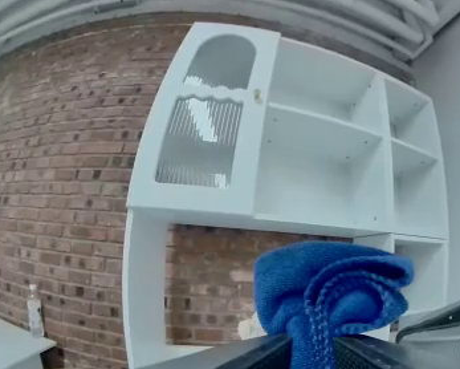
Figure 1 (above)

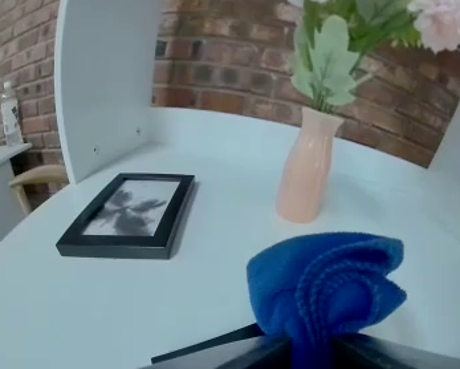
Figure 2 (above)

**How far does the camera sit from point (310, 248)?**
around 90 mm

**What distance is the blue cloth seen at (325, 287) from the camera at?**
around 78 mm

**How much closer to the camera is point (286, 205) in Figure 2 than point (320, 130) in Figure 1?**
365 mm

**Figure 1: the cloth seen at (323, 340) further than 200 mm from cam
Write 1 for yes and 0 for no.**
0

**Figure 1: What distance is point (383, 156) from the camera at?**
around 506 mm

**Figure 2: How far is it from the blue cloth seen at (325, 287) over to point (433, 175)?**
around 504 mm

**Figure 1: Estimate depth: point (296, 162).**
around 741 mm

